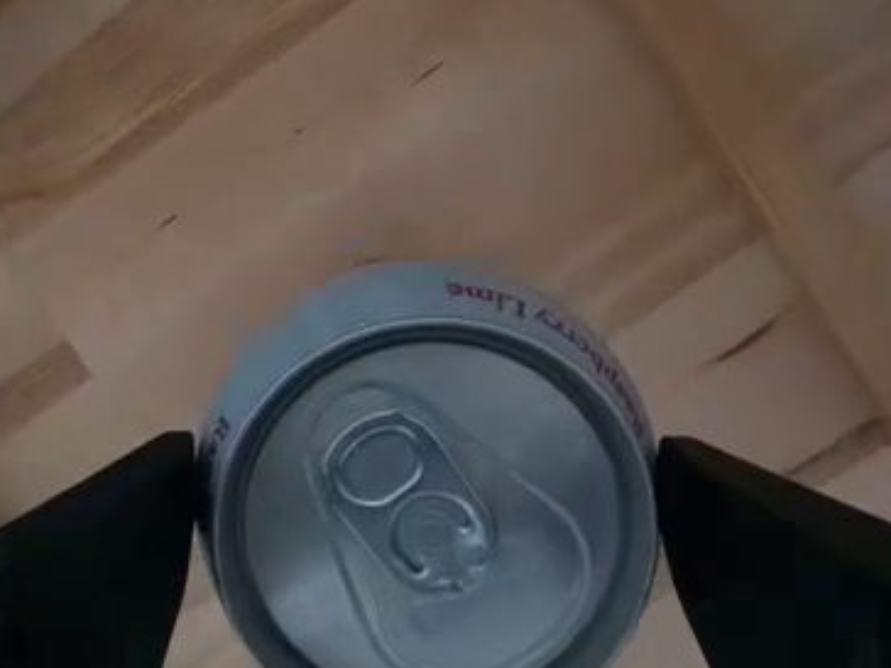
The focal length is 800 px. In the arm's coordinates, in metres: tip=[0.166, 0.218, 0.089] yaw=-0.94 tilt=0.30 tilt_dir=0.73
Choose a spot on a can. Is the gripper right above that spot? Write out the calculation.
Can: pixel (427, 444)
Spot straight below the gripper: (443, 480)
Offset right in the image ≈ -0.003 m
Offset up in the image ≈ 0.007 m
Image right, in the arm's axes = (cos(yaw), sin(yaw)) = (cos(-0.94), sin(-0.94)) = (0.590, -0.808)
Image up, in the arm's axes = (-sin(yaw), cos(yaw)) = (0.808, 0.590)
Move = offset right × image right + offset up × image up = -0.003 × (0.590, -0.808) + 0.007 × (0.808, 0.590) = (0.004, 0.007) m
Goal = tip + move = (0.166, 0.218) + (0.004, 0.007) = (0.170, 0.225) m
Length of the move = √(0.004² + 0.007²) = 0.008 m
Lined up (within 0.02 m)? 0.008 < 0.02, so yes
